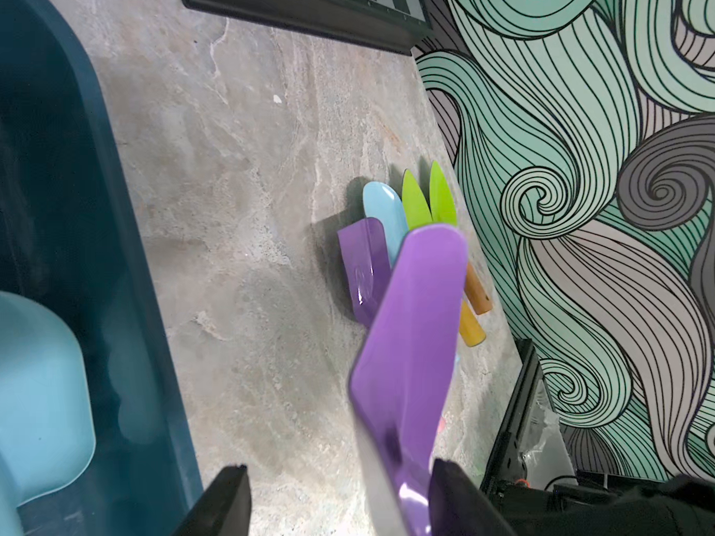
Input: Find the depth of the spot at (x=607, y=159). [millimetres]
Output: About 506 millimetres.
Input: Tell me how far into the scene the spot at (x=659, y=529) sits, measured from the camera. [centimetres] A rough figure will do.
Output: About 15 centimetres.
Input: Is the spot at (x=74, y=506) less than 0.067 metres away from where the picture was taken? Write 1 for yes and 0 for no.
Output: 0
